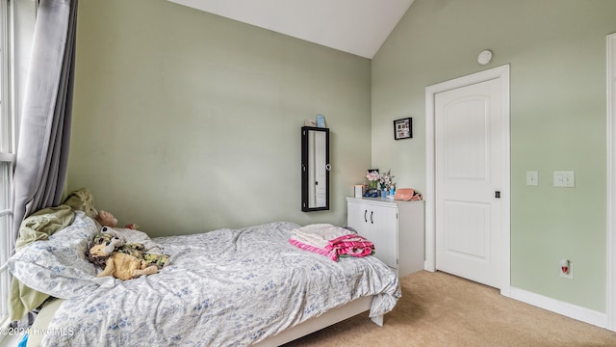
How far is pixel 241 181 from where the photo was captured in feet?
9.63

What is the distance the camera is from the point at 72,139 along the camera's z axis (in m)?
2.24

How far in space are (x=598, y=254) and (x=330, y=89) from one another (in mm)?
2973

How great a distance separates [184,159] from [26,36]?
1.31m

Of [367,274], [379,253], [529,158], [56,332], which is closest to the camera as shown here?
[56,332]

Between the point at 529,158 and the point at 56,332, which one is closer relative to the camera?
the point at 56,332

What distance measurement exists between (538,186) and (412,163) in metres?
1.27

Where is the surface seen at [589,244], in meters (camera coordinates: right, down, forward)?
(2.17, 0.55, 2.13)

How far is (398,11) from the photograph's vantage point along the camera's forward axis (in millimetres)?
3457

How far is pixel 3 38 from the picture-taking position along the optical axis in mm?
1489

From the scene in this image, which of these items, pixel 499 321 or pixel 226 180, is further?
pixel 226 180

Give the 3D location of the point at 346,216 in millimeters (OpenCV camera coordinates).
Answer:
(516, 581, 3736)

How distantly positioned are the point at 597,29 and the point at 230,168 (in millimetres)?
3280

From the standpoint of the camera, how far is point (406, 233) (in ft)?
10.2

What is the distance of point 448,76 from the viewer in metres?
3.06

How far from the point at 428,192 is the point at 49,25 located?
3.53 m

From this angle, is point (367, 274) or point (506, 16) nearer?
point (367, 274)

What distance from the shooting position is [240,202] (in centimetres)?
293

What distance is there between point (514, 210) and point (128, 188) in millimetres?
3502

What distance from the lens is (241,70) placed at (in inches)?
115

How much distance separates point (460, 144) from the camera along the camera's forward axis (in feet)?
9.84

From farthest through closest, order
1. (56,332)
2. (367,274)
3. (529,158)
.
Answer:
(529,158)
(367,274)
(56,332)

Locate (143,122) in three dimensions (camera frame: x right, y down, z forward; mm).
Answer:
(-1483, -457, 2488)
